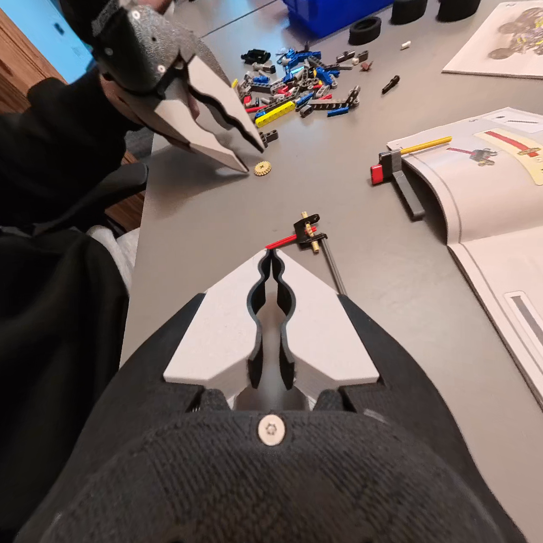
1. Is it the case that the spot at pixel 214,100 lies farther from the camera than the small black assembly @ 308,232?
yes
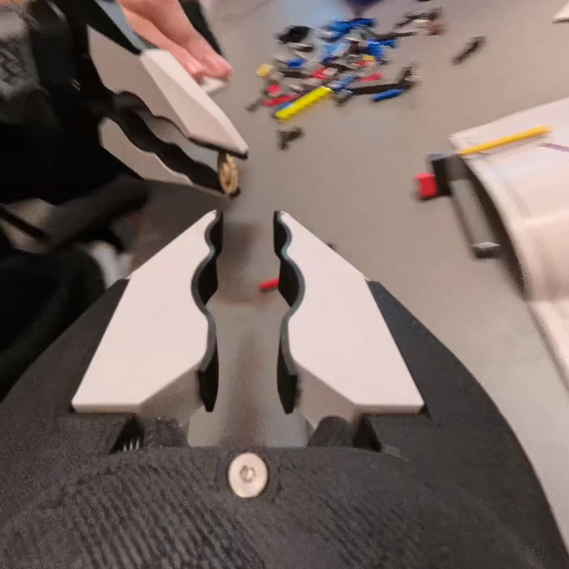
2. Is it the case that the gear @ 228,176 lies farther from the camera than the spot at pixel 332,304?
yes
